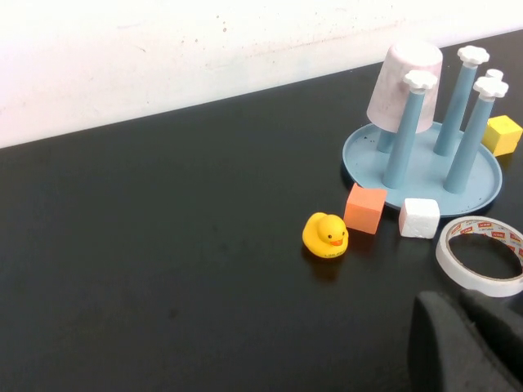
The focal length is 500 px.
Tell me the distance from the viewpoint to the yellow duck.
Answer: Approx. 48.6 centimeters
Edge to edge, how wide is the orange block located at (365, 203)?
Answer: Approx. 3.6 centimeters
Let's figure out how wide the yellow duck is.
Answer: Approx. 4.5 centimeters
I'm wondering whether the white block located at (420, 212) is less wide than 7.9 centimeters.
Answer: Yes
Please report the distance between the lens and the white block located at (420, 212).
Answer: Approx. 51.3 centimeters
